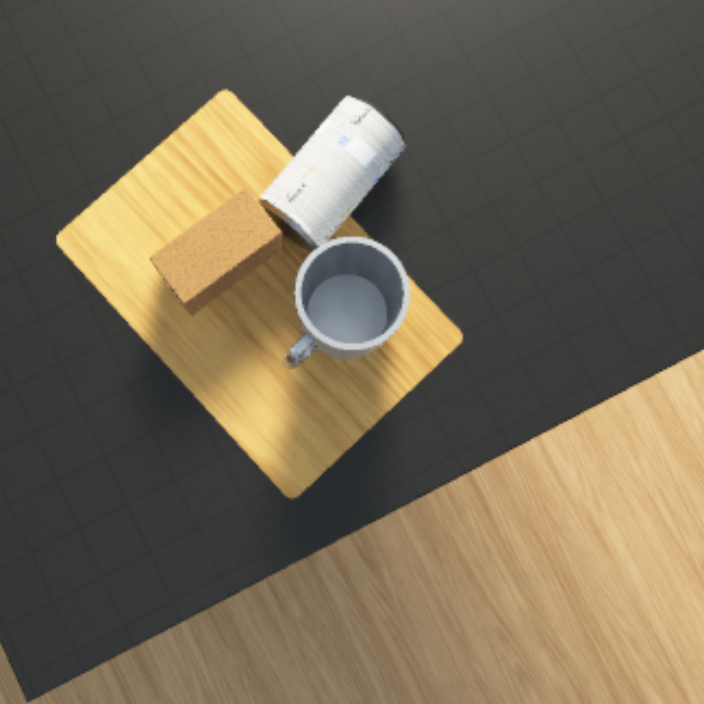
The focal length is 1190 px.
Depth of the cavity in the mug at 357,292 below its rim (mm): 111
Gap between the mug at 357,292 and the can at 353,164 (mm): 14
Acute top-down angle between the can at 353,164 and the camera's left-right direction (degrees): 51
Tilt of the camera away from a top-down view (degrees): 7
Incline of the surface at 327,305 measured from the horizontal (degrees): 0
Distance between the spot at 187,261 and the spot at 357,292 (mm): 152
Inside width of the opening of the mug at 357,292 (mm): 77
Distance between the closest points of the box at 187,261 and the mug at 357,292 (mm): 36
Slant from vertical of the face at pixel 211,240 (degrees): 90
